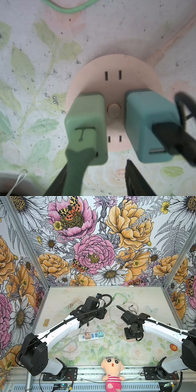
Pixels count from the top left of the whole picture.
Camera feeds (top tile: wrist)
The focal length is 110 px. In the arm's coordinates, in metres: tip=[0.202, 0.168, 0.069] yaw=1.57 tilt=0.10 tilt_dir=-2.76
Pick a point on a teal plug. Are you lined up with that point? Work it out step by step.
Teal plug: at (147, 119)
Going straight down, the gripper lands at: (99, 125)
Error right in the image ≈ 0.030 m
Error up in the image ≈ 0.050 m
Image right, in the arm's axes = (cos(yaw), sin(yaw)) = (cos(1.57), sin(1.57)) = (0.001, 1.000)
Image up, in the arm's axes = (-sin(yaw), cos(yaw)) = (-1.000, 0.001)
Move = error right * image right + error up * image up = 0.030 * (0.001, 1.000) + 0.050 * (-1.000, 0.001) = (-0.050, 0.030) m
Goal = tip + move = (0.202, 0.168) + (-0.050, 0.030) = (0.152, 0.198) m
Length of the move = sqrt((-0.050)^2 + 0.030^2) = 0.058 m
Lined up (within 0.02 m)? 0.058 >= 0.02, so no
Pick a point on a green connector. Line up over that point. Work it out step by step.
Green connector: at (78, 161)
Going straight down, the gripper lands at: (99, 125)
Error right in the image ≈ -0.007 m
Error up in the image ≈ 0.042 m, after correcting for the viewing angle (in raw pixels, the point is below the landing spot)
Image right, in the arm's axes = (cos(yaw), sin(yaw)) = (cos(1.57), sin(1.57)) = (0.001, 1.000)
Image up, in the arm's axes = (-sin(yaw), cos(yaw)) = (-1.000, 0.001)
Move = error right * image right + error up * image up = -0.007 * (0.001, 1.000) + 0.042 * (-1.000, 0.001) = (-0.042, -0.007) m
Goal = tip + move = (0.202, 0.168) + (-0.042, -0.007) = (0.160, 0.161) m
Length of the move = sqrt((-0.042)^2 + (-0.007)^2) = 0.043 m
Lined up to begin with (within 0.02 m)? 0.043 >= 0.02, so no
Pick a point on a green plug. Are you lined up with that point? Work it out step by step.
Green plug: at (86, 122)
Going straight down, the gripper lands at: (99, 125)
Error right in the image ≈ -0.006 m
Error up in the image ≈ 0.047 m
Image right, in the arm's axes = (cos(yaw), sin(yaw)) = (cos(1.57), sin(1.57)) = (0.001, 1.000)
Image up, in the arm's axes = (-sin(yaw), cos(yaw)) = (-1.000, 0.001)
Move = error right * image right + error up * image up = -0.006 * (0.001, 1.000) + 0.047 * (-1.000, 0.001) = (-0.047, -0.006) m
Goal = tip + move = (0.202, 0.168) + (-0.047, -0.006) = (0.155, 0.162) m
Length of the move = sqrt((-0.047)^2 + (-0.006)^2) = 0.047 m
Lined up (within 0.02 m)? 0.047 >= 0.02, so no
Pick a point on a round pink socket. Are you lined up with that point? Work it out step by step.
Round pink socket: at (115, 81)
Going straight down, the gripper lands at: (99, 125)
Error right in the image ≈ 0.015 m
Error up in the image ≈ 0.062 m
Image right, in the arm's axes = (cos(yaw), sin(yaw)) = (cos(1.57), sin(1.57)) = (0.001, 1.000)
Image up, in the arm's axes = (-sin(yaw), cos(yaw)) = (-1.000, 0.001)
Move = error right * image right + error up * image up = 0.015 * (0.001, 1.000) + 0.062 * (-1.000, 0.001) = (-0.062, 0.015) m
Goal = tip + move = (0.202, 0.168) + (-0.062, 0.015) = (0.140, 0.183) m
Length of the move = sqrt((-0.062)^2 + 0.015^2) = 0.064 m
Lined up (within 0.02 m)? 0.064 >= 0.02, so no
